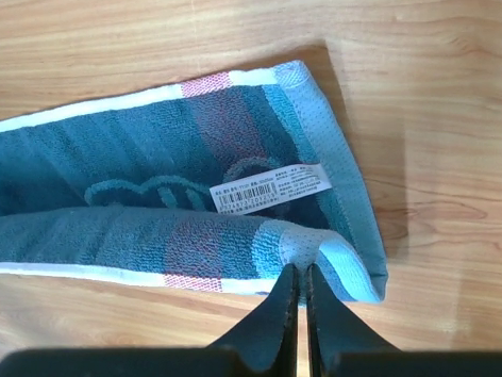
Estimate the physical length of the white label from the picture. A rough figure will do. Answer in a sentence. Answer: I'd put the white label at 6 cm.
